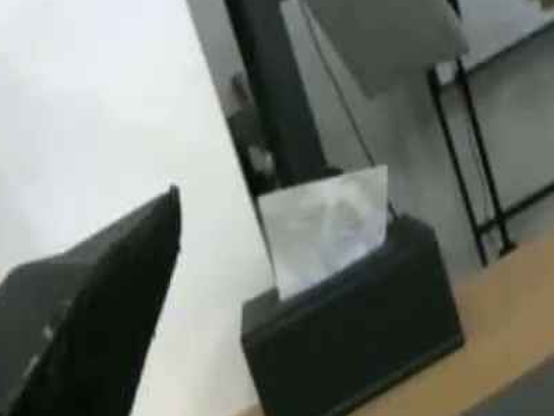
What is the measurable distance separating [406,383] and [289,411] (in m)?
0.112

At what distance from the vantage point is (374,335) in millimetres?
629

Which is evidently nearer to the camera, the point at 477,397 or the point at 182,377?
the point at 477,397

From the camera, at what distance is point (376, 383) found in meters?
0.633

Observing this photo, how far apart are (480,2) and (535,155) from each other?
1.895ft

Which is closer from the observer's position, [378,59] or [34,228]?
[34,228]

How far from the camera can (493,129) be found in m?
2.871

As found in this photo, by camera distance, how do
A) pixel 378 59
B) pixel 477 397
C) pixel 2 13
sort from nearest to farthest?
1. pixel 477 397
2. pixel 2 13
3. pixel 378 59

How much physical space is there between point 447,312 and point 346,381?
0.354 feet

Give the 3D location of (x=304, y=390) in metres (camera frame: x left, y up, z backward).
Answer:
(-0.028, -0.126, -0.628)

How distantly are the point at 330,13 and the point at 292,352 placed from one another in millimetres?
1553

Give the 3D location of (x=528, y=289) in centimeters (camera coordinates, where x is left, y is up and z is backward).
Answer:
(-26.4, -6.4, -68.0)

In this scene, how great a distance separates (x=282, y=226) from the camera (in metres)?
0.665

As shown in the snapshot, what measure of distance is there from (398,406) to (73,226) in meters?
0.395

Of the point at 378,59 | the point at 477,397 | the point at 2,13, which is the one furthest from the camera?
the point at 378,59

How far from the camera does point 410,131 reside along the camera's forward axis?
2.932 meters

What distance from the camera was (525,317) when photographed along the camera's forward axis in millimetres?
627

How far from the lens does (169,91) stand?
779 mm

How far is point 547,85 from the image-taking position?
2.863 metres

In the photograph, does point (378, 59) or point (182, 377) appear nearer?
point (182, 377)

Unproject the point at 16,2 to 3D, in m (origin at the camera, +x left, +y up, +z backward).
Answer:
(0.267, 0.161, -0.765)

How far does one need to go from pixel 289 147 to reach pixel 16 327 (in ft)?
2.939

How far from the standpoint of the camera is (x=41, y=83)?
773 millimetres
